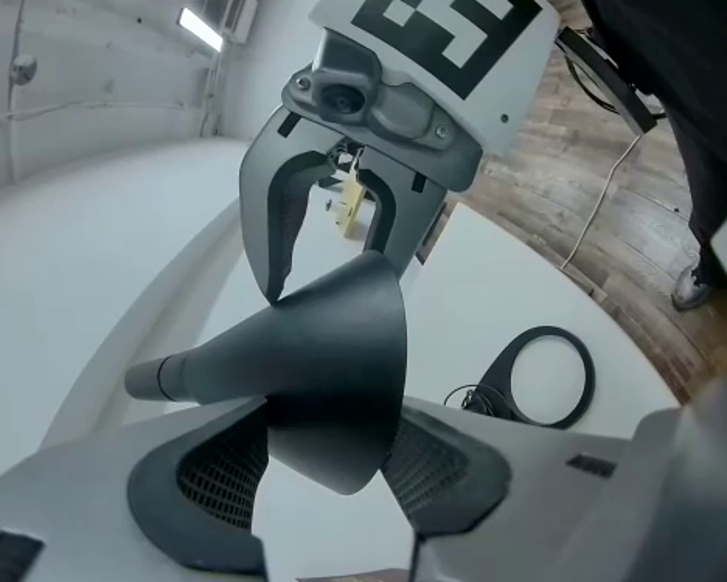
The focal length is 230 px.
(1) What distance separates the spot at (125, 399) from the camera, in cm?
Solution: The spot at (125, 399) sits about 37.2 cm away.
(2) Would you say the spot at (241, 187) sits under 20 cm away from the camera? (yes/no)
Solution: Yes
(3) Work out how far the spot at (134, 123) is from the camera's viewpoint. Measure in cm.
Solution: The camera is 139.4 cm from the spot at (134, 123).
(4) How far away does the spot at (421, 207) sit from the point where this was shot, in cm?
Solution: 11.6 cm.
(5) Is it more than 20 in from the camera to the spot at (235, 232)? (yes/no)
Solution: Yes
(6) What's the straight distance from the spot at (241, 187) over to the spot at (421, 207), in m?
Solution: It's about 0.096 m.
